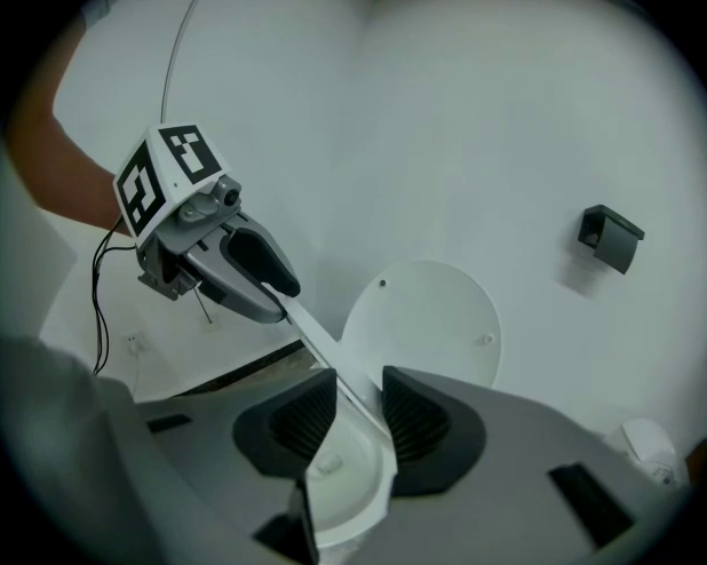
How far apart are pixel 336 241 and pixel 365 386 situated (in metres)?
0.835

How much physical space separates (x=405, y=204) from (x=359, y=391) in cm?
67.4

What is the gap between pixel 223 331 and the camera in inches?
25.65

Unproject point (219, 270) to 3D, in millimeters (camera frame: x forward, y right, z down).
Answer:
(118, -107, -10)

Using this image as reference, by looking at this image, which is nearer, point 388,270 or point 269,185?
point 388,270

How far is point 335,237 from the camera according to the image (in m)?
0.886

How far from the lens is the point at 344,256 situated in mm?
876

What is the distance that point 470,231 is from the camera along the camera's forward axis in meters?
0.503

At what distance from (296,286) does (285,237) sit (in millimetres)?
670

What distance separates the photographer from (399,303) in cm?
38.9

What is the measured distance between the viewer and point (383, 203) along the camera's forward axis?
68.1 cm

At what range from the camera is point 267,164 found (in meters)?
0.555

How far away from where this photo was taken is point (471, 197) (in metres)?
0.473

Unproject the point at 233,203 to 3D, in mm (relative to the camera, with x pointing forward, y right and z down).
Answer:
(147, -122, -81)

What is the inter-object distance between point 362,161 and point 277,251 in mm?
730

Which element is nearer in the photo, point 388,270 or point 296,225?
point 388,270

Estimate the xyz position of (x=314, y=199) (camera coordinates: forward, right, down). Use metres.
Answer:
(0.794, -0.195, -0.410)

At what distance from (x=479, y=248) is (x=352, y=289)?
59.9cm

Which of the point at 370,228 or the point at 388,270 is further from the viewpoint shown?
the point at 370,228

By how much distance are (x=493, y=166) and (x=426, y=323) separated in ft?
1.805

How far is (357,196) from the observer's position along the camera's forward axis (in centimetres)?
75.1

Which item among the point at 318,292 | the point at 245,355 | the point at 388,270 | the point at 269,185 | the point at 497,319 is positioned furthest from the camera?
the point at 318,292

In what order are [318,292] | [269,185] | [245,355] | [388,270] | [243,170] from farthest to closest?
[318,292], [245,355], [269,185], [243,170], [388,270]
